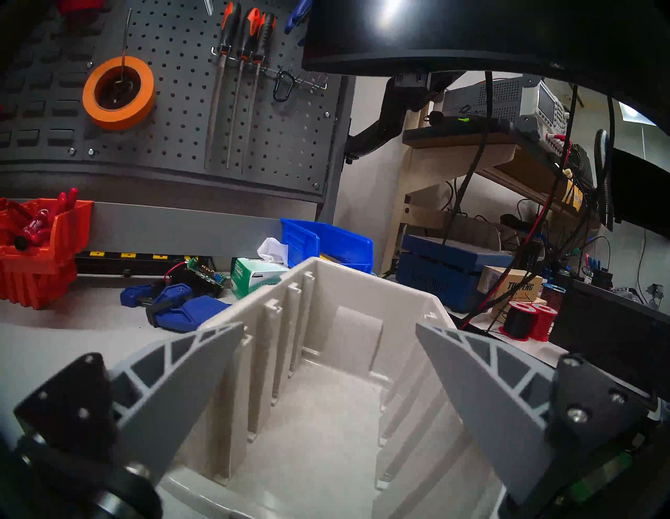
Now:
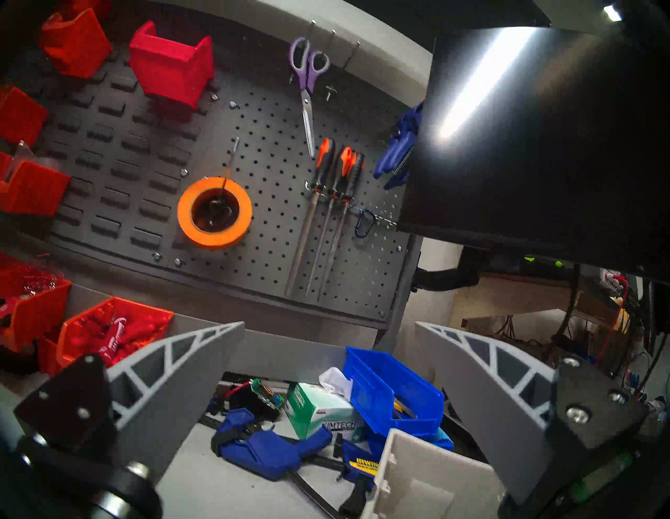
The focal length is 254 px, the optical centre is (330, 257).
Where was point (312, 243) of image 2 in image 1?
[227, 111]
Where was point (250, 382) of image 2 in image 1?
[186, 261]
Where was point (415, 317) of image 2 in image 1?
[358, 197]
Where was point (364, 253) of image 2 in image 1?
[287, 120]
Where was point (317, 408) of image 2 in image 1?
[253, 272]
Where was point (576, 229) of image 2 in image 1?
[478, 33]
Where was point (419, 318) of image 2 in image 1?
[362, 197]
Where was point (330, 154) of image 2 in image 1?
[235, 16]
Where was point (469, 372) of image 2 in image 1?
on the gripper
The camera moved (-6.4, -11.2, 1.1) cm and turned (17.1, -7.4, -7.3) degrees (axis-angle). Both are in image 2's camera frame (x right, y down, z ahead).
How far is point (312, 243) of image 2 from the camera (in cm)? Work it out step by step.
In image 1: (227, 111)
Lens distortion: too large to triangulate
Estimated depth ≈ 49.9 cm
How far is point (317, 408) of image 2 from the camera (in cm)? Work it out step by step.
In image 1: (253, 272)
Lens distortion: too large to triangulate
Estimated depth ≈ 40.1 cm
